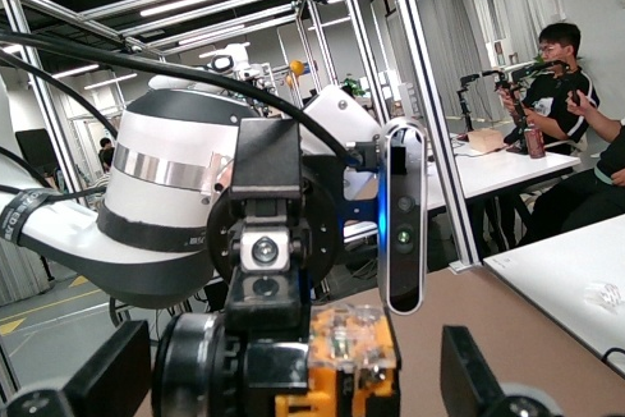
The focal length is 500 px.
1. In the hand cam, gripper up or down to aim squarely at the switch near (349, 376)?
Down.
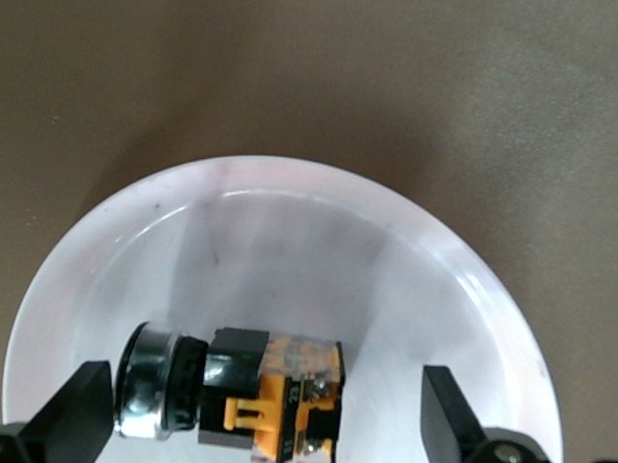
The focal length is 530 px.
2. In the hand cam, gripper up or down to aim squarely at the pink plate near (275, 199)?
Up.
